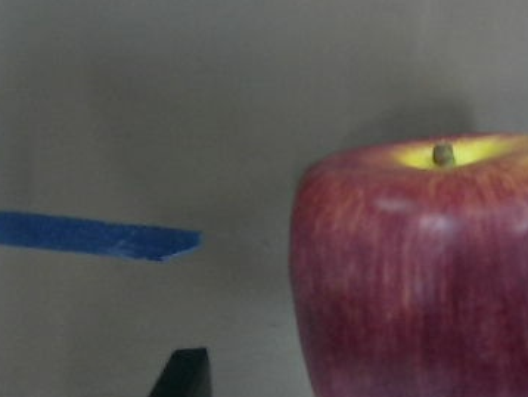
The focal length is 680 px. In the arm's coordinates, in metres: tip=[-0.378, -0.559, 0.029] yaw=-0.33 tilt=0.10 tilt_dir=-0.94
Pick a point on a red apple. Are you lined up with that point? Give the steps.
Red apple: at (462, 266)
Going straight down, the gripper lands at: (415, 360)
Gap right in the picture ≈ 0.006 m
Gap up in the picture ≈ 0.033 m
Picture right, in the arm's axes = (cos(yaw), sin(yaw)) = (cos(-0.33), sin(-0.33)) = (0.946, -0.324)
Picture up, in the arm's axes = (-sin(yaw), cos(yaw)) = (0.324, 0.946)
Move = gap right * picture right + gap up * picture up = 0.006 * (0.946, -0.324) + 0.033 * (0.324, 0.946) = (0.016, 0.029) m
New position = tip + move = (-0.378, -0.559) + (0.016, 0.029) = (-0.362, -0.530) m
Length of the move = sqrt(0.016^2 + 0.029^2) = 0.033 m
Lined up (within 0.02 m)? 0.033 >= 0.02, so no
